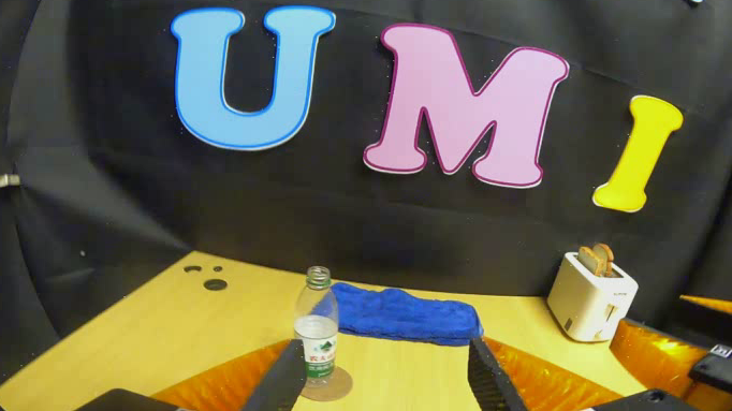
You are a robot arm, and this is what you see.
How far into the scene is the blue towel at (399, 314), counting from the camera? Reply in plain English.
Answer:
Roughly 50.8 centimeters.
Give me the depth of the point at (477, 57). Reply in plain English.
Answer:
I'd say 43.3 centimeters.
What's the as-the-crow-flies distance from the blue towel at (399, 314) to the point at (342, 232)? Reply in plain English.
Answer:
Estimated: 18.0 centimeters.
Pick the farther one: the point at (589, 29) or the point at (650, 282). Reply in plain English.
Answer:
The point at (650, 282), it's more distant.
is the camera less than 90 centimeters away from the point at (609, 73)
Answer:
yes
Compute the depth of the point at (450, 133) in camera coordinates. Reply in plain English.
Answer:
48.2 centimeters from the camera.
depth of the point at (342, 232)
Reply in plain English.
Answer:
About 57.2 centimeters from the camera.
camera to the point at (501, 193) distance pls
Reply in plain English.
Answer:
Estimated at 52.5 centimeters.
